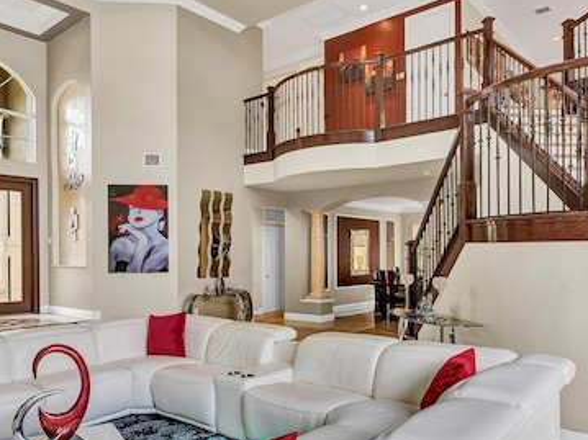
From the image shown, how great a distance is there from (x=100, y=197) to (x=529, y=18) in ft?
25.8

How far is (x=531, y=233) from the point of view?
146 inches

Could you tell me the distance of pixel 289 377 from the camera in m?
3.60

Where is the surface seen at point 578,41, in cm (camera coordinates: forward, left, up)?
(753, -404, 251)

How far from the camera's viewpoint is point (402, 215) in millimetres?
13845

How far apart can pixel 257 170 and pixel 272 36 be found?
3.33 meters

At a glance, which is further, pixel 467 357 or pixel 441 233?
pixel 441 233

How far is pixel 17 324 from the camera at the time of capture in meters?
6.51

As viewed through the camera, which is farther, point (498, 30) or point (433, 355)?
point (498, 30)

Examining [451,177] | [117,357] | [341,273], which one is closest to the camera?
[117,357]

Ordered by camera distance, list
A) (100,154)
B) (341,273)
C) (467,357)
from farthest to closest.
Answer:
(341,273) > (100,154) > (467,357)

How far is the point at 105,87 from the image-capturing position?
7.13 m

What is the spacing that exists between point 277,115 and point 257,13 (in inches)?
60.4

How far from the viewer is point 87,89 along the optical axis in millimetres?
7324

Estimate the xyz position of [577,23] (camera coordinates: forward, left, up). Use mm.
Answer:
(7086, -3770, 2591)

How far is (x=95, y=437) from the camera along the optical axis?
8.57 feet

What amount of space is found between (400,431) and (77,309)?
669 centimetres

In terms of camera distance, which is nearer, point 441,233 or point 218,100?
point 441,233

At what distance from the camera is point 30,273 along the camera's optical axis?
7.70m

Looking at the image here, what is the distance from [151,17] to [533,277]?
614 centimetres

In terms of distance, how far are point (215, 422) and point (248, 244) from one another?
4891mm

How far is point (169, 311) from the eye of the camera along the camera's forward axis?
6.95 m

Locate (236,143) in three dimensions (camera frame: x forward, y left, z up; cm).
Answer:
(835, 93, 122)
